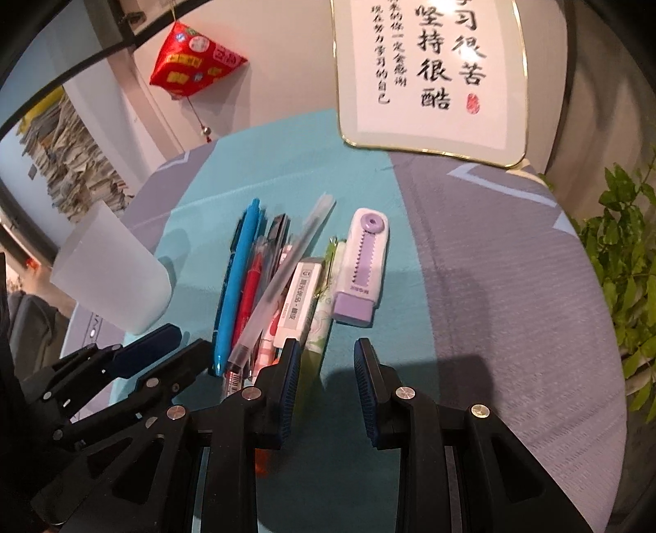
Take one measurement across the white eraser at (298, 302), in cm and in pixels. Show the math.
Real size ≈ 1.7 cm
Edge pixels: (285, 299), (313, 306)
Size in the image = √((313 - 285)² + (306 - 299)²) = 29 px
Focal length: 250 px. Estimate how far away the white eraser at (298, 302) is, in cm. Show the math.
Distance = focal length · real size / size in the image = 250 · 1.7 / 29 = 14.7 cm
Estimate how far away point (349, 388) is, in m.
0.121
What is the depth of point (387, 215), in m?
0.178
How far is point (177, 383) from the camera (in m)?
0.103
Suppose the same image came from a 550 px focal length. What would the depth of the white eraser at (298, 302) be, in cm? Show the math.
Distance = focal length · real size / size in the image = 550 · 1.7 / 29 = 32.2 cm
